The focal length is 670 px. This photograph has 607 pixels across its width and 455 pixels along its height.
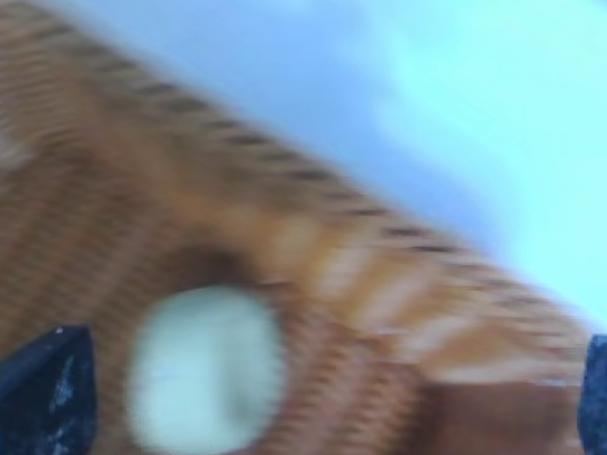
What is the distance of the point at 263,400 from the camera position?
0.272 m

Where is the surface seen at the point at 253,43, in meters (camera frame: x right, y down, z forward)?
(-0.023, -0.083, 0.301)

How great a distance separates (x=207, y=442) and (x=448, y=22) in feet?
0.672

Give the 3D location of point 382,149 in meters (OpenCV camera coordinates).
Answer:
(0.035, -0.034, 0.290)

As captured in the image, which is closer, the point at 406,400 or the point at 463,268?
the point at 463,268

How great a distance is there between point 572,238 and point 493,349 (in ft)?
0.264

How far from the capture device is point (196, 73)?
11.85 inches

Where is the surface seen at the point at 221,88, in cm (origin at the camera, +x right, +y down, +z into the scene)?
(-3.6, -6.2, 29.9)

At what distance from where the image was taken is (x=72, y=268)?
28.7 cm

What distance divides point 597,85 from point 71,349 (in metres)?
0.254

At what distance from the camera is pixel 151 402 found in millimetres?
274

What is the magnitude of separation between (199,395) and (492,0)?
21.1 centimetres

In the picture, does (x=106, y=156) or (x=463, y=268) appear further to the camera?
(x=106, y=156)

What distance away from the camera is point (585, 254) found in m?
0.278

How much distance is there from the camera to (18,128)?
0.276 metres

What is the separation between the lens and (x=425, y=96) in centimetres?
29.2

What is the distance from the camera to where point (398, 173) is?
28.9 cm

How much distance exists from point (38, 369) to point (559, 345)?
15.6cm

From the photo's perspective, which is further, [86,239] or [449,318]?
[86,239]

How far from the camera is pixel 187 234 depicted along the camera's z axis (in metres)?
0.284

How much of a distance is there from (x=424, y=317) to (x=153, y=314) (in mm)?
113
